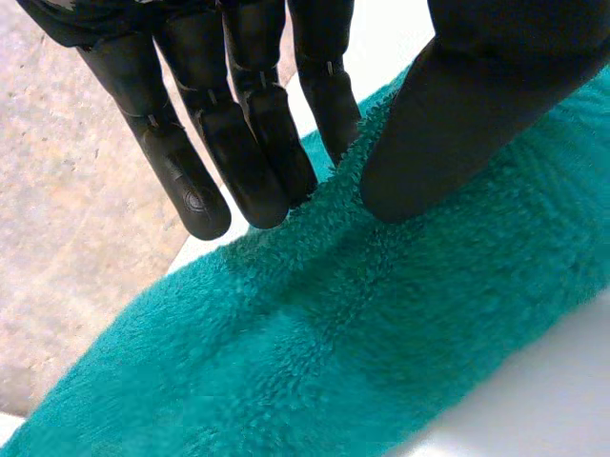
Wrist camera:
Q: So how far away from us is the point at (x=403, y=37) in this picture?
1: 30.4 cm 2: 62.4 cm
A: 1: 30.4 cm
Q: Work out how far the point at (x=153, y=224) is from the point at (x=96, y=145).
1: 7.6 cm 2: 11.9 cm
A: 2: 11.9 cm
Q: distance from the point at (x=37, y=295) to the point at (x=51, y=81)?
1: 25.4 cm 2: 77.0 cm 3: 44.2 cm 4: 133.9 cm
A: 1: 25.4 cm
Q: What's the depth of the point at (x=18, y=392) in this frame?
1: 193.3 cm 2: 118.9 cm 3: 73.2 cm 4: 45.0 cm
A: 4: 45.0 cm
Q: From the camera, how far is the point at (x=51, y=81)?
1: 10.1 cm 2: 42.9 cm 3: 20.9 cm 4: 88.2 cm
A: 2: 42.9 cm
